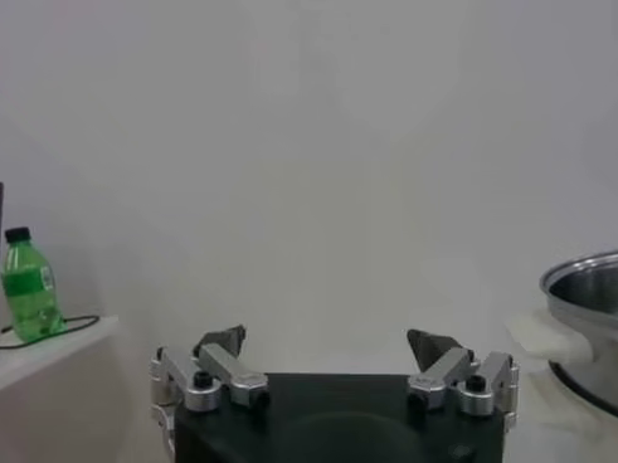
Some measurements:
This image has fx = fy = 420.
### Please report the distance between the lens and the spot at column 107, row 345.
roughly 0.846 m

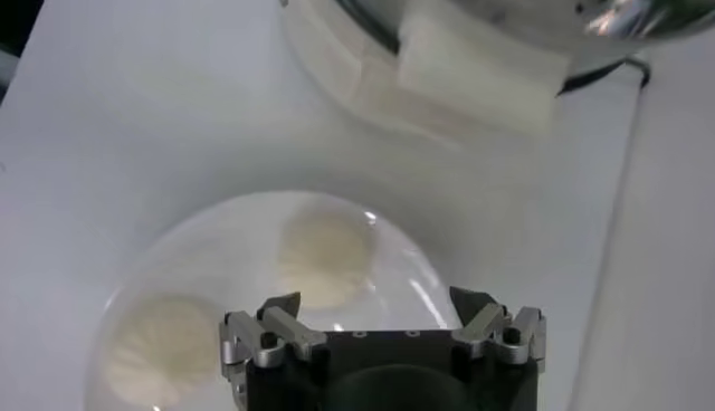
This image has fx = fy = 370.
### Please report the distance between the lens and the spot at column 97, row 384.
roughly 0.289 m

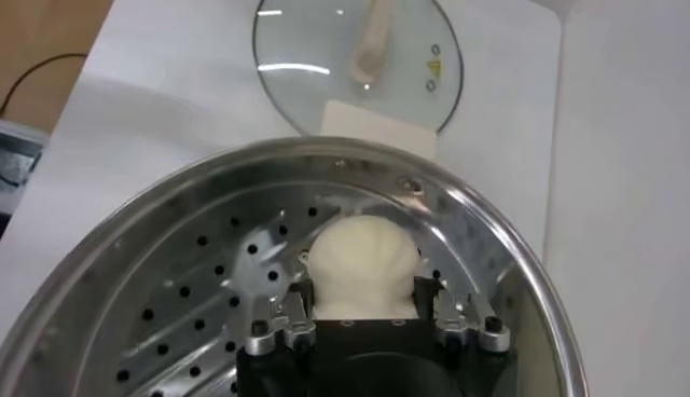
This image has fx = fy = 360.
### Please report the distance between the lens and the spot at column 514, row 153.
roughly 0.493 m

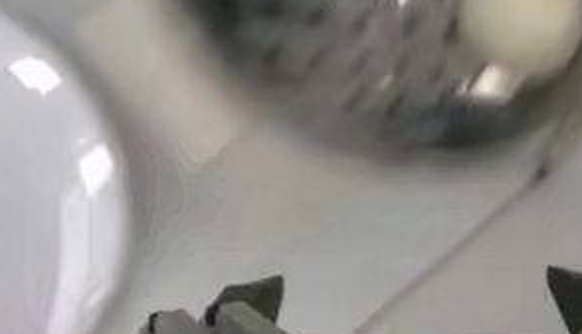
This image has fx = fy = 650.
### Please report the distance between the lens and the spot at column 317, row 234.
roughly 0.541 m

